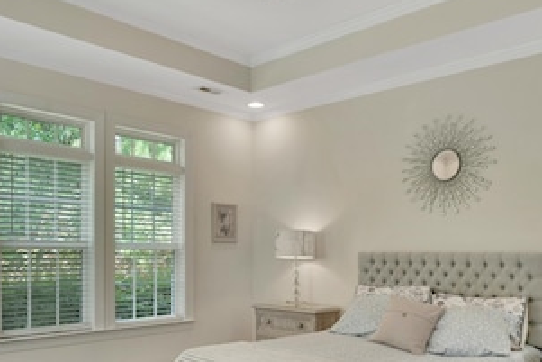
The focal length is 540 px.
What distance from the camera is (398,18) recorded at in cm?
418

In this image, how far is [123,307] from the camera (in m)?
4.79

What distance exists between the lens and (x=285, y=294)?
18.1 feet

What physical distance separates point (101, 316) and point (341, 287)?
2.24 metres

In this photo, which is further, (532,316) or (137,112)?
(137,112)

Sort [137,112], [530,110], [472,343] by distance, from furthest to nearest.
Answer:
[137,112] > [530,110] > [472,343]

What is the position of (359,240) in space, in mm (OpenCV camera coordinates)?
(823, 579, 5018)

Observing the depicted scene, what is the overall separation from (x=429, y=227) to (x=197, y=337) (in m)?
2.49

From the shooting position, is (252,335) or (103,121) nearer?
(103,121)

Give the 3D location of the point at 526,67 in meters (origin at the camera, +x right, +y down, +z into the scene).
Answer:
(1.89, -0.81, 4.16)

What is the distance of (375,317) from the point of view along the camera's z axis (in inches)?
161

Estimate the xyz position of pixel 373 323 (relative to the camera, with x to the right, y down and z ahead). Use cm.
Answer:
(79, 112, 407)

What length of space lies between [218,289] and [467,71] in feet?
10.2

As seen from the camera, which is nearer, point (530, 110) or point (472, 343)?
point (472, 343)

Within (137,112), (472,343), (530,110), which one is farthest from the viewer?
(137,112)

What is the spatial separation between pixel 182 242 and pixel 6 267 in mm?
1670

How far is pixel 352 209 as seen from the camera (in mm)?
5107

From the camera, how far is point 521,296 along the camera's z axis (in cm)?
387

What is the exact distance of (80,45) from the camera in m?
4.06

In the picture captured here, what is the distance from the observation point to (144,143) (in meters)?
5.15

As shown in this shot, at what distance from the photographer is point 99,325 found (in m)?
4.49

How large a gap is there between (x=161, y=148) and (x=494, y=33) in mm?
3038

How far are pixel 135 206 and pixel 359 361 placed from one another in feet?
8.78
